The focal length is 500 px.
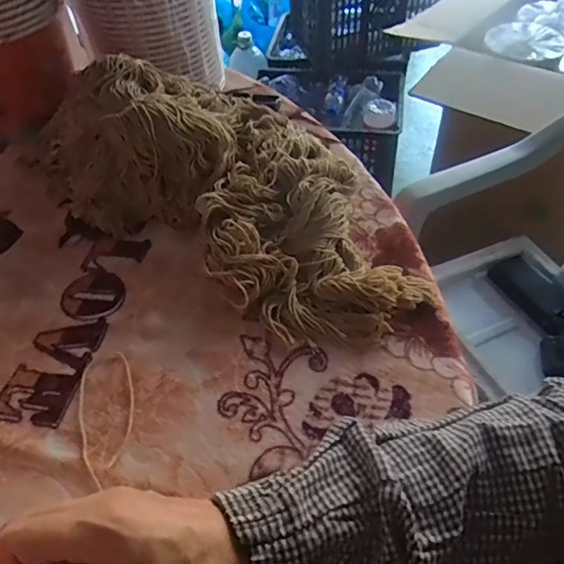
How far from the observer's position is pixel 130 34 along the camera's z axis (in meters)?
0.564

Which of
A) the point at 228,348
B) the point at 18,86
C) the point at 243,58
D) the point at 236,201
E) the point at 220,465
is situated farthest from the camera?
the point at 243,58

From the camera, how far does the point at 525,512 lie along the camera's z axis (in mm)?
281

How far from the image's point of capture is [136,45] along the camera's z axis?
1.883ft

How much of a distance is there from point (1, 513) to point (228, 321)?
216 millimetres

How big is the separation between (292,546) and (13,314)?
0.348m

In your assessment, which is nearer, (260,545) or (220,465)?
(260,545)

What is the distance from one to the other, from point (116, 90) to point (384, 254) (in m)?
0.310

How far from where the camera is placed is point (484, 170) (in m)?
0.823

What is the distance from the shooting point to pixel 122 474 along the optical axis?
1.192ft

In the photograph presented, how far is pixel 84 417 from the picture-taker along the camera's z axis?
0.391 metres

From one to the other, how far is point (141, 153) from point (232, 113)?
0.409 feet

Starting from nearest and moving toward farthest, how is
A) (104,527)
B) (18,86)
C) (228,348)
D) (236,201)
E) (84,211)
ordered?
(104,527), (228,348), (236,201), (84,211), (18,86)

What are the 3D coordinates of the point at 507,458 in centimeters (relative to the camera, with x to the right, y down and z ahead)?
(13.2, 10.3, 29.0)

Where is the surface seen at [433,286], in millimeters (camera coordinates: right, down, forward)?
(138, 4, 452)

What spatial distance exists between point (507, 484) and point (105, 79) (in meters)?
0.490

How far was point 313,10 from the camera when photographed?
1.450 metres

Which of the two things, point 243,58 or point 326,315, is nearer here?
point 326,315

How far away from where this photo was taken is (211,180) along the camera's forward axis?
19.93 inches

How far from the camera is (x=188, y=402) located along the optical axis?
1.301 feet

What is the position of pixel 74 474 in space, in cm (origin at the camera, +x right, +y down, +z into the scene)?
(-15.1, 14.0, 36.2)

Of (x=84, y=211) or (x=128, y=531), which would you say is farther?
(x=84, y=211)

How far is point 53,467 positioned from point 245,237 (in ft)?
0.777
